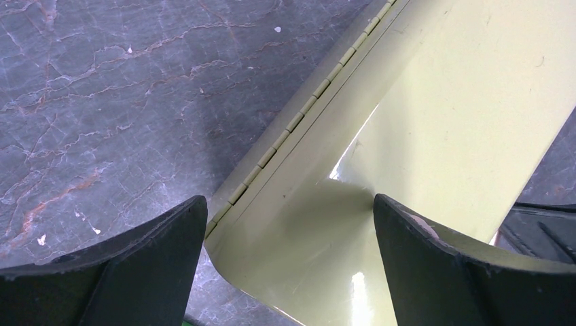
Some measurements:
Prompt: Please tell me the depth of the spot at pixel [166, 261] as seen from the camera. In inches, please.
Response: About 4 inches

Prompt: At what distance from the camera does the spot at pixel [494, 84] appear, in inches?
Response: About 7 inches

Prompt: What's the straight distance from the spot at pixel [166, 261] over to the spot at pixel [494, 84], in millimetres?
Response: About 195 millimetres

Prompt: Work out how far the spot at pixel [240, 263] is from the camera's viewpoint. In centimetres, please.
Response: About 13 centimetres

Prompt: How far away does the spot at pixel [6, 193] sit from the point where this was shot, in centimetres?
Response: About 28 centimetres

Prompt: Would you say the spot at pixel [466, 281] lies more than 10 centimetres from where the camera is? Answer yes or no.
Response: No

